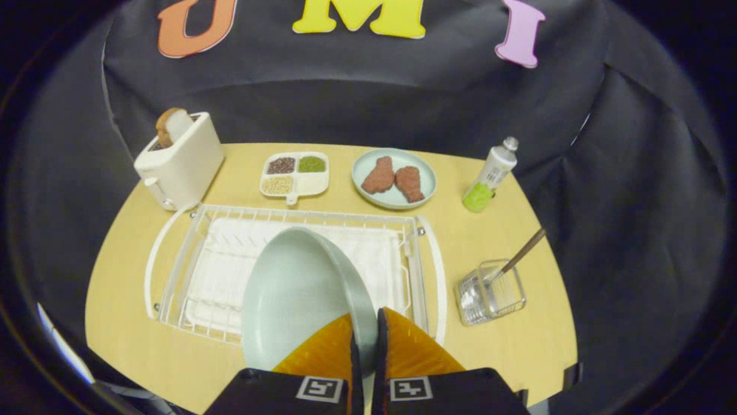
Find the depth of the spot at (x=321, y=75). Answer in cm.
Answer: 57.4
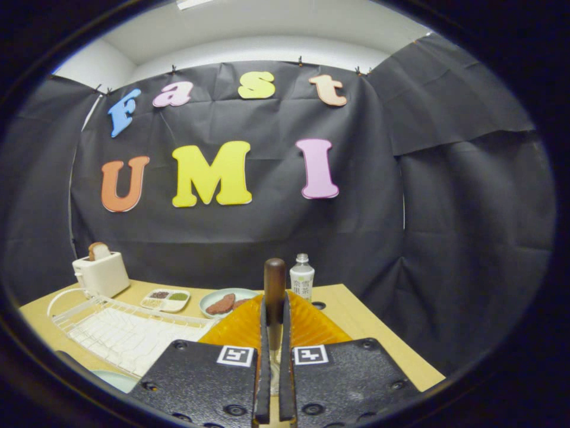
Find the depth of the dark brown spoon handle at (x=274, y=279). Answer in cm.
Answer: 10.8
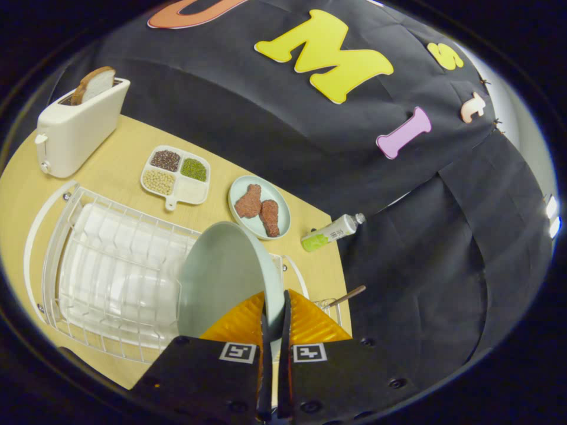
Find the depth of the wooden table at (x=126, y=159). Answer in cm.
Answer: 31.2
